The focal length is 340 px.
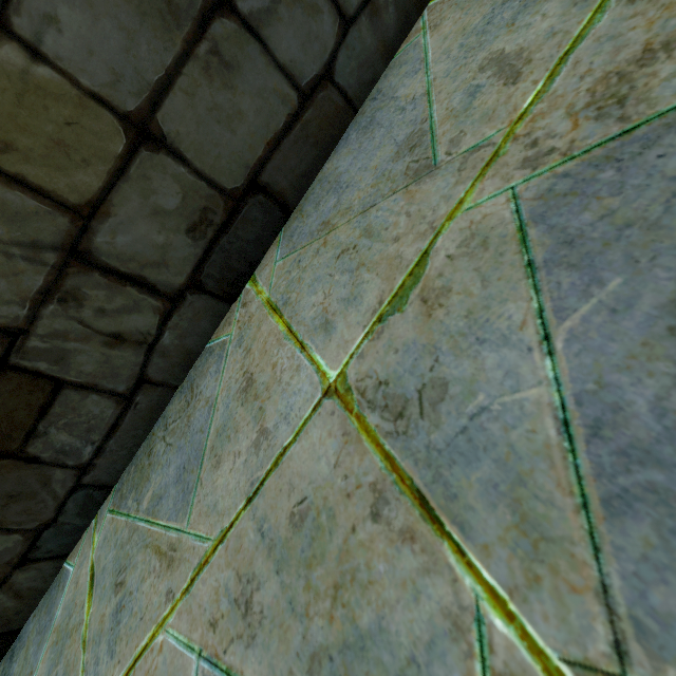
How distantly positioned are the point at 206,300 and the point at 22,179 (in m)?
0.59

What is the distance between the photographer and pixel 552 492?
0.44 m

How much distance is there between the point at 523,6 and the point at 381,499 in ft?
4.00

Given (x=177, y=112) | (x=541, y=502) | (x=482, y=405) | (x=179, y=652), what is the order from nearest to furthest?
1. (x=541, y=502)
2. (x=482, y=405)
3. (x=179, y=652)
4. (x=177, y=112)

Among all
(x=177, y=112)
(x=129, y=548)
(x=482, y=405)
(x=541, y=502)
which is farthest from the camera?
(x=129, y=548)

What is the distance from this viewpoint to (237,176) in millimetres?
1160

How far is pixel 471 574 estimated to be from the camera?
46 cm

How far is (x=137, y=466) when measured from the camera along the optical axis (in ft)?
4.41

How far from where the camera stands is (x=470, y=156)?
2.54 ft

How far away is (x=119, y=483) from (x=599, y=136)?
1843 millimetres

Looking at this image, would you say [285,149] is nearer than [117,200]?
No

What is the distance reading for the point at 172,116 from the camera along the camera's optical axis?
39.5 inches

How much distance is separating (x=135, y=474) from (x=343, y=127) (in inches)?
61.2

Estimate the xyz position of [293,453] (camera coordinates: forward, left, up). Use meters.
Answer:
(0.78, 0.10, -0.27)

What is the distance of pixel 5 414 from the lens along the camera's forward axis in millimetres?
1113

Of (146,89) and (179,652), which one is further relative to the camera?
(146,89)

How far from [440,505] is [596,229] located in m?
0.49

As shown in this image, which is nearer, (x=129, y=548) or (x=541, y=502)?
(x=541, y=502)

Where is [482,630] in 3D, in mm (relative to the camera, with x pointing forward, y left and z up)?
(430, -184, -372)

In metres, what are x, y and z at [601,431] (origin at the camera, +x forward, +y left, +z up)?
(0.43, -0.33, -0.12)

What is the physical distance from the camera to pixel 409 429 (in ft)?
2.00

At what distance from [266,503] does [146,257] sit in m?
0.87

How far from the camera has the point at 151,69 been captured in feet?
3.06
